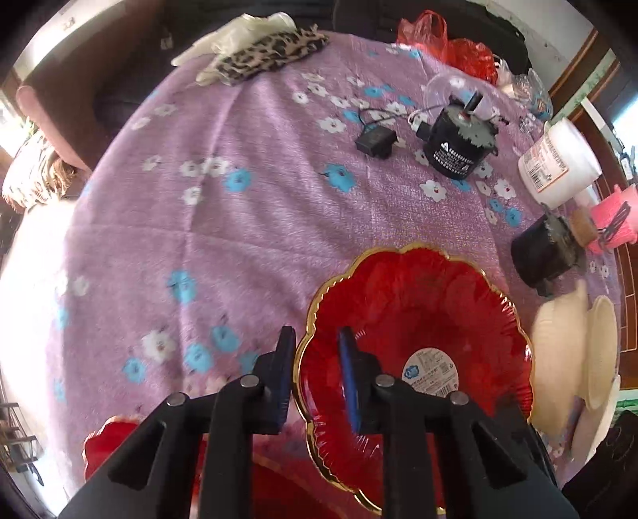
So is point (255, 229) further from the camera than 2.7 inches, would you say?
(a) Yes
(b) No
(a)
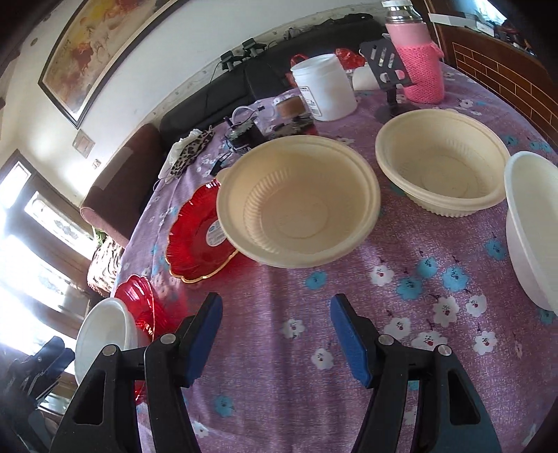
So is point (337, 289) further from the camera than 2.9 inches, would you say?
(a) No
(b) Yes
(b)
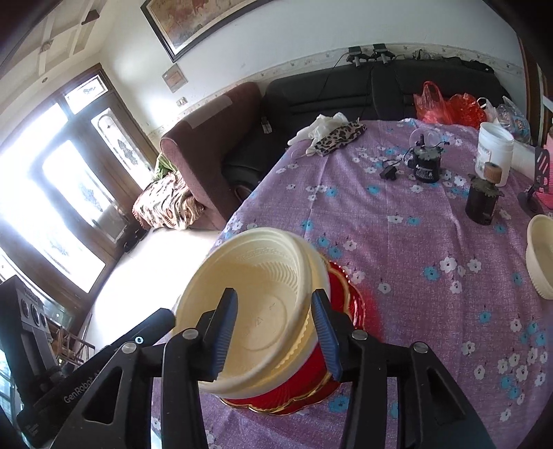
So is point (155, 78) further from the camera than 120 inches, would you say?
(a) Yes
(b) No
(b)
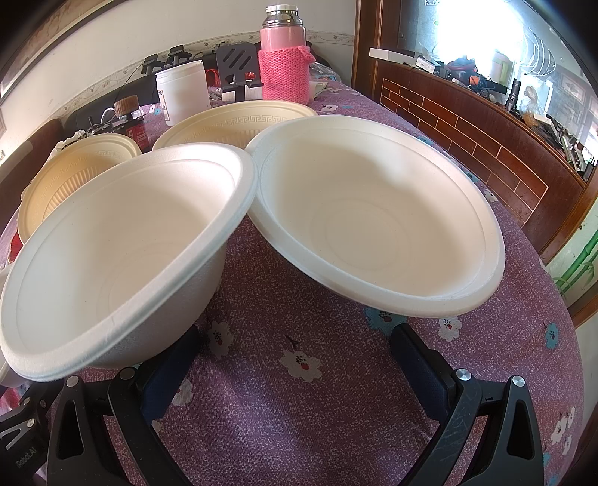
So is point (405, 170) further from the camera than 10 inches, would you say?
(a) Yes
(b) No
(b)
